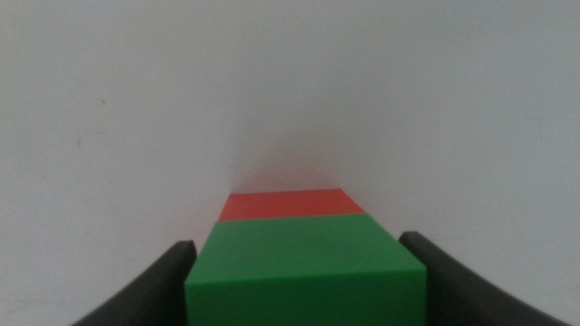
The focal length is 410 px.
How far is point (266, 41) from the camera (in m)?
0.170
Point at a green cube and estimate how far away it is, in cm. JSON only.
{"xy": [304, 271], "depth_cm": 9.0}
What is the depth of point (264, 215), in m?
0.138
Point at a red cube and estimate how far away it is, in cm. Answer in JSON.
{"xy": [290, 204], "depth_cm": 15.4}
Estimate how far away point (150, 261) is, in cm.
17.8
